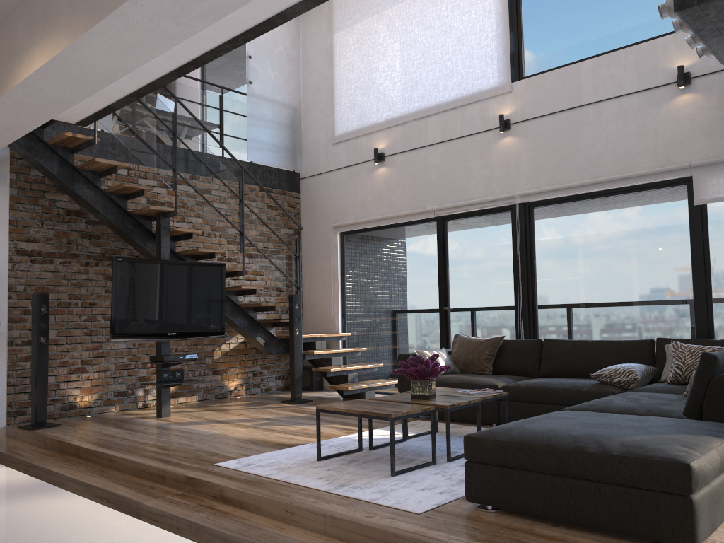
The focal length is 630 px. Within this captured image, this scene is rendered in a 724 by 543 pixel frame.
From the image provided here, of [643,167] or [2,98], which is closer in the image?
[2,98]

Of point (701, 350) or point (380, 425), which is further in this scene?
point (380, 425)

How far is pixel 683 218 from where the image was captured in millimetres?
5384

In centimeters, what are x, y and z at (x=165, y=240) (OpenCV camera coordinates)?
(-194, -41, 619)

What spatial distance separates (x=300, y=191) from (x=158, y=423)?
13.0 ft

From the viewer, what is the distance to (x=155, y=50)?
120 inches

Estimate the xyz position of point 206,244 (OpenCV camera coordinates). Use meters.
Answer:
(-1.85, -0.44, 7.48)

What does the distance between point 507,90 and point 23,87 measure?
15.1 feet

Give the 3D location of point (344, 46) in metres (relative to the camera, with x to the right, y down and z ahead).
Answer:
(-0.22, -3.04, 8.13)

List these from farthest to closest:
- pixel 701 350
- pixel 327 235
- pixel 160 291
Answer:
pixel 327 235, pixel 160 291, pixel 701 350

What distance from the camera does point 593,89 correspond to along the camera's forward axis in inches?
231

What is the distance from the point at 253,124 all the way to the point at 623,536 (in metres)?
6.74

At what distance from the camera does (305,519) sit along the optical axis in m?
3.00

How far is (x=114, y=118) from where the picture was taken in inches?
225

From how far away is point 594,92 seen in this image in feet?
19.2

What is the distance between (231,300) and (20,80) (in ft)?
12.9

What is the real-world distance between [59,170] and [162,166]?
0.92 metres

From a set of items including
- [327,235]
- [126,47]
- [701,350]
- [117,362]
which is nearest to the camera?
[126,47]

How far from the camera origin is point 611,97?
5739 millimetres

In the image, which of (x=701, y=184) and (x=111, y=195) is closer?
(x=701, y=184)

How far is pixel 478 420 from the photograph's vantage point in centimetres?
417

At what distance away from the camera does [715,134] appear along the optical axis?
16.9 feet

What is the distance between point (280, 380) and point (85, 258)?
2.92m
